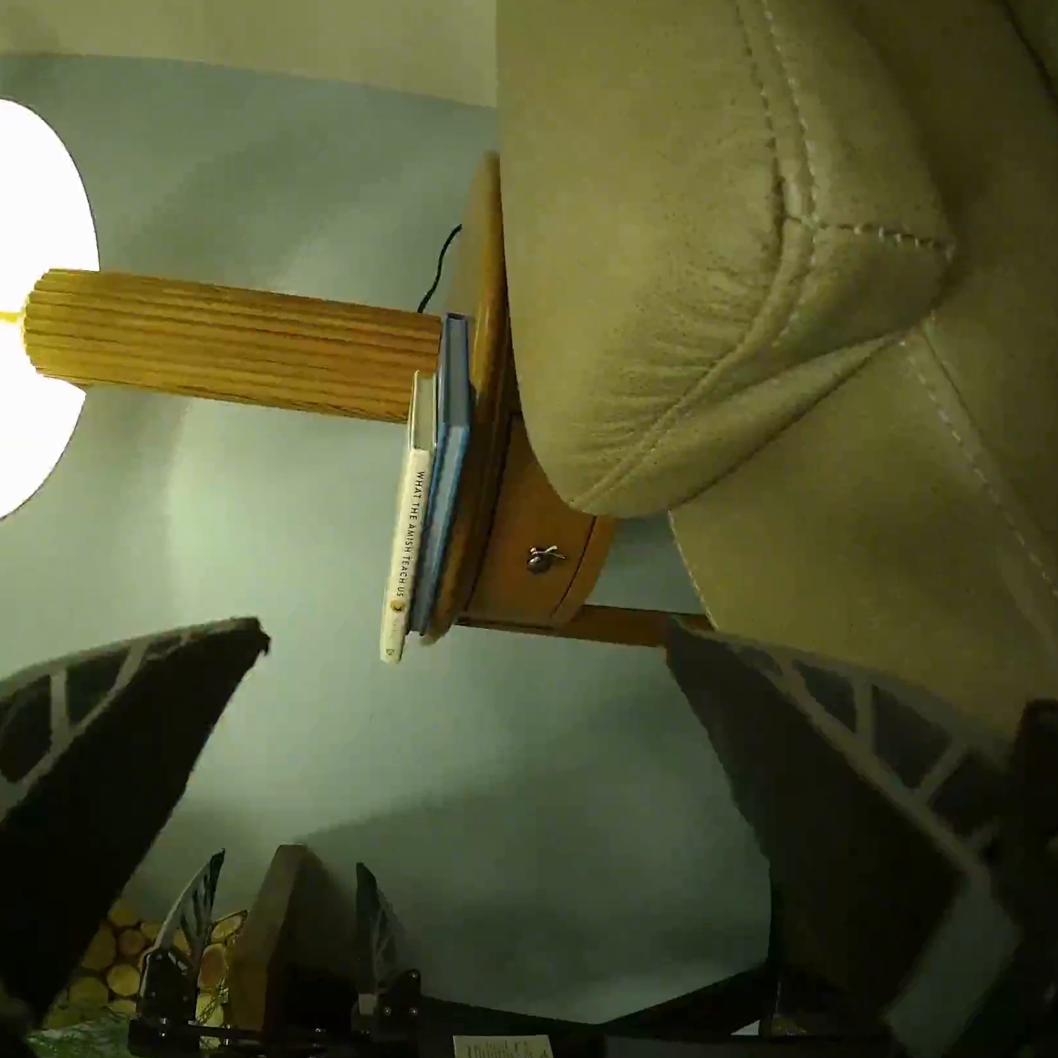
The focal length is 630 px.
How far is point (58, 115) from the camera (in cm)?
114.8
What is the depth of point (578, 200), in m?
0.181
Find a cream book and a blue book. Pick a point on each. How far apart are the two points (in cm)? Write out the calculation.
Cream book: pixel (414, 524), depth ≈ 41.4 cm
Blue book: pixel (454, 332), depth ≈ 49.0 cm
Gap across the image ≈ 14.4 cm
Depth gap = 49.0 − 41.4 = 7.6 cm
Straight-line distance = √(gap across the image² + depth gap²) = √(14.4² + 7.6²) = 16.3 cm
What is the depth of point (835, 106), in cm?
10.9
